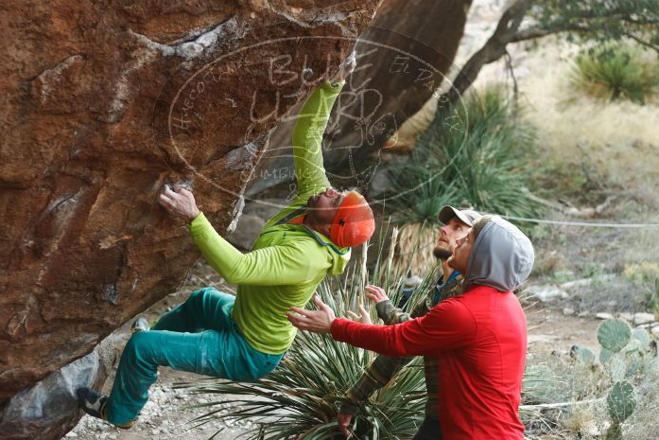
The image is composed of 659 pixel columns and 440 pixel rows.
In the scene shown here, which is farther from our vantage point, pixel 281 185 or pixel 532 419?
pixel 281 185

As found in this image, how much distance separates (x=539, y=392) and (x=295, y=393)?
6.23 ft

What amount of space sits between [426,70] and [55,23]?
3.77 m

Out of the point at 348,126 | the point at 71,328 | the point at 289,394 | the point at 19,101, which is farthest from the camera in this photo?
the point at 348,126

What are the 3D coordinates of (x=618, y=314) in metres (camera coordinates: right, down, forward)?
(2.75, 0.90, 9.53)

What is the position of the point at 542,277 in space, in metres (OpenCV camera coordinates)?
(2.28, 0.62, 10.76)

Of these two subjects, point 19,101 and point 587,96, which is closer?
point 19,101

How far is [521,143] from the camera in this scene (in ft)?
42.0

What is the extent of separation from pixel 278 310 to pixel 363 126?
94.4 inches

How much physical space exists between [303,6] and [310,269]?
109cm

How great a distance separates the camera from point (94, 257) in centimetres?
427

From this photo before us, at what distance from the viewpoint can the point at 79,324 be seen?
4483 mm

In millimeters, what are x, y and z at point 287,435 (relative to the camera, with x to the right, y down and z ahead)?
(-223, 1153, 5350)

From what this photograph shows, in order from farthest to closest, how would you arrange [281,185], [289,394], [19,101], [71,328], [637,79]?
1. [637,79]
2. [281,185]
3. [289,394]
4. [71,328]
5. [19,101]

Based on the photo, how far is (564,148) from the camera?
1416 centimetres

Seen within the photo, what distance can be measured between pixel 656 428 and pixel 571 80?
11567mm

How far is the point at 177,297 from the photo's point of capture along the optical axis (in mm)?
9210

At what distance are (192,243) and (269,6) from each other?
1.25 metres

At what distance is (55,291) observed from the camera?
14.0 feet

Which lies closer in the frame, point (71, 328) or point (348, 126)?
point (71, 328)

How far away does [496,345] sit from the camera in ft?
12.2

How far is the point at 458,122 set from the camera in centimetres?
920

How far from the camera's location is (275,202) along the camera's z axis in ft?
33.2
